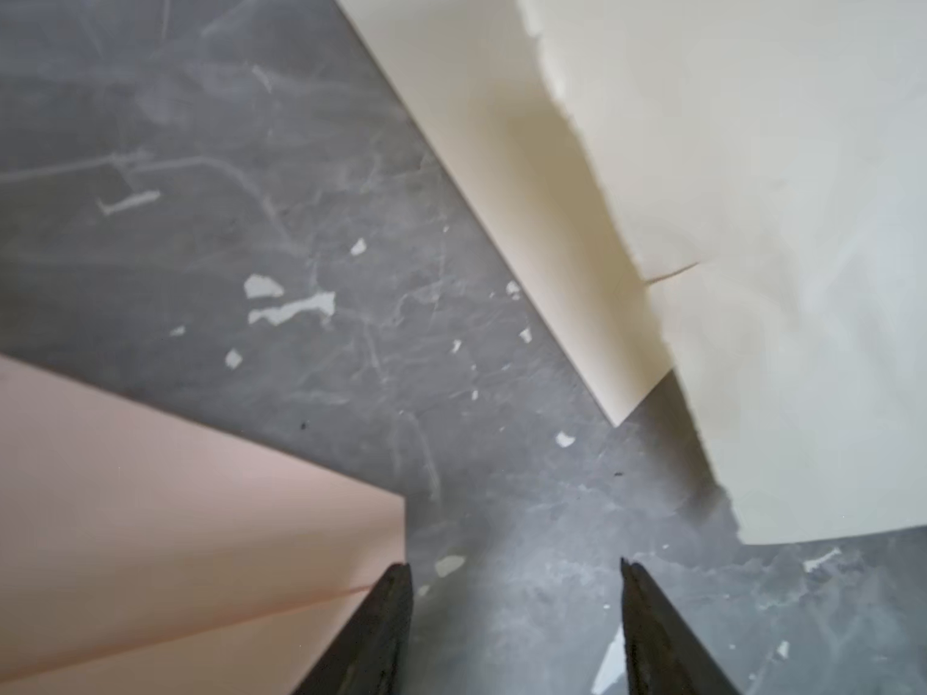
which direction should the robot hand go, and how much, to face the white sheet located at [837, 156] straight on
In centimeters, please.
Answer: 6.5cm right; 8.4cm up
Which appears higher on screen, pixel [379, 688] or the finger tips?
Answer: the finger tips
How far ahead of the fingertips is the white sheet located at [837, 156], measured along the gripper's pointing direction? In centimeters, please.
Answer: 2.7cm
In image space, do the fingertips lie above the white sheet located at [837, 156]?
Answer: no
